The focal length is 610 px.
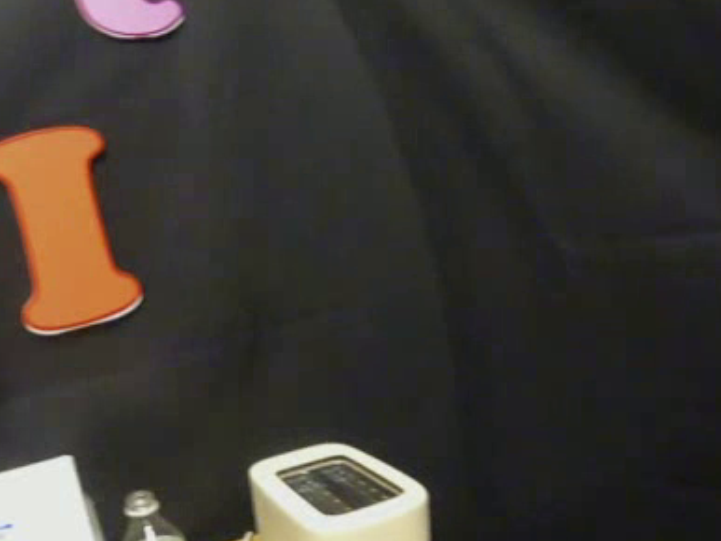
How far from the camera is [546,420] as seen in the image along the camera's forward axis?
892 millimetres

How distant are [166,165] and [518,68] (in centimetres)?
56.2

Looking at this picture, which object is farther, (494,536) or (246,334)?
(494,536)

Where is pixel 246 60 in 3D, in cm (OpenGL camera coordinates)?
(-14.6, 38.4, -90.1)

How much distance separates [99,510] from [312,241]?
54.6cm

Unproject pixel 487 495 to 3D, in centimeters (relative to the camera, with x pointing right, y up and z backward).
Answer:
(25.3, -41.6, -98.0)

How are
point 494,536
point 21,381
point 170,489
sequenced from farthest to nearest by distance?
point 494,536
point 170,489
point 21,381

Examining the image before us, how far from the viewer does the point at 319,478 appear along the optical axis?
0.569 m

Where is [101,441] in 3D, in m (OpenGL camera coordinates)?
(-0.339, -0.257, -0.702)

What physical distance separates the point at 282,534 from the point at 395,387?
46.8 cm

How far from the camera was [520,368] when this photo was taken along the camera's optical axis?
926 mm

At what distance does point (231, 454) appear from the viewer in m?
0.803

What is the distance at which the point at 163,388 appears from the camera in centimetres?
75.9

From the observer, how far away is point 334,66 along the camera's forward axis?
3.242 ft

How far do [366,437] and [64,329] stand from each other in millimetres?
512

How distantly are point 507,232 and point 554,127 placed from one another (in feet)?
0.661

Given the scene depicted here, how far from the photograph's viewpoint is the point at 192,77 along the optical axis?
2.797 feet

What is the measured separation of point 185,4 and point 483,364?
0.810 m

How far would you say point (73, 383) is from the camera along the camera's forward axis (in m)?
0.694

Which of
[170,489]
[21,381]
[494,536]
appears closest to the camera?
[21,381]

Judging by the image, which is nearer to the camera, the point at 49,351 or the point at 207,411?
the point at 49,351

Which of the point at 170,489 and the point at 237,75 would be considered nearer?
the point at 170,489

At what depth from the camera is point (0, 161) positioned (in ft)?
2.216
